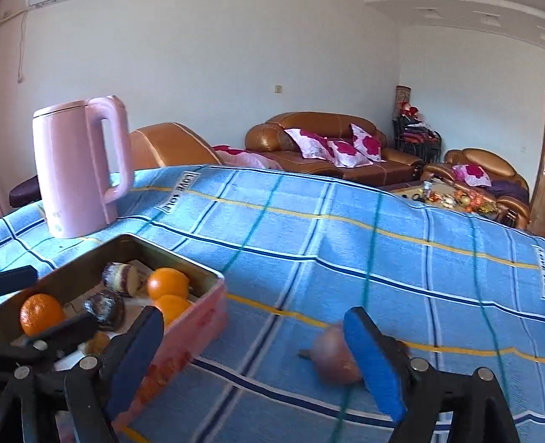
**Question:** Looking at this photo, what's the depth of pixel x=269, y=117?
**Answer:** 261.4 cm

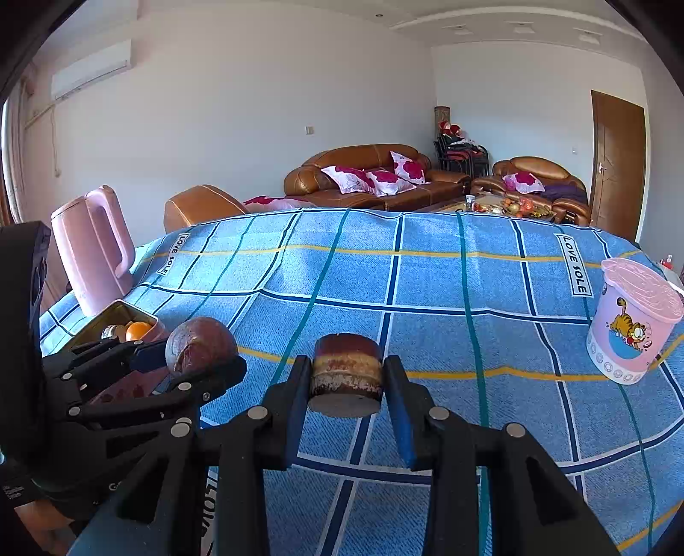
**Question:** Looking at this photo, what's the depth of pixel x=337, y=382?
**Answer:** 9.8 cm

